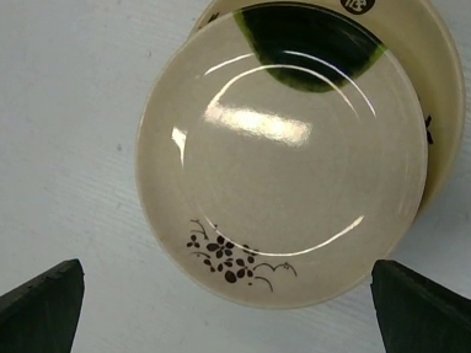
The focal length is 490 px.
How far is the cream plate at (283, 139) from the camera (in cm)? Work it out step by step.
Real span ≈ 14.7 cm
Edge pixels: (175, 260), (385, 50)
Span in pixels = √((385 - 175)² + (260 - 50)²) = 297 px
Depth = focal length × real span / span in pixels = 490 × 14.7 / 297 = 24.3 cm
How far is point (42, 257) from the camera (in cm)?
35.9
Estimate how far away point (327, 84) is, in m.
0.24
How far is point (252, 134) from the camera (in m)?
0.26
